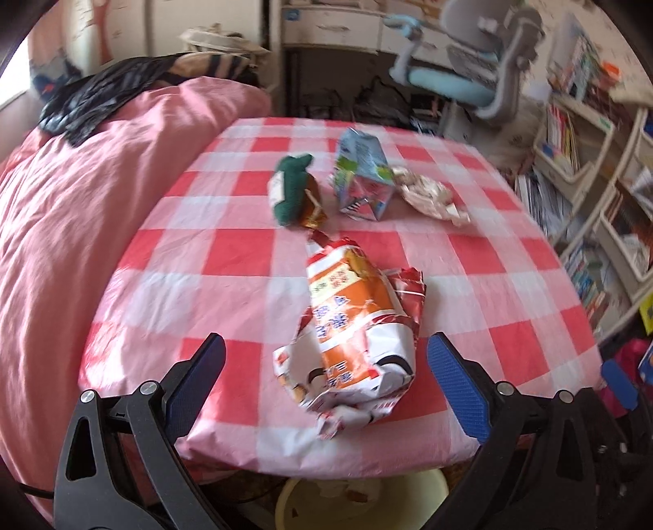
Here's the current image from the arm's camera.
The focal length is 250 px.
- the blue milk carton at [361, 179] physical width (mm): 59
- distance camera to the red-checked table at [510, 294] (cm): 18.7
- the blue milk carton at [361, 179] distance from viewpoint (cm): 21.3
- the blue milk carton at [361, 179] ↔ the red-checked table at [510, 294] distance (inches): 6.9
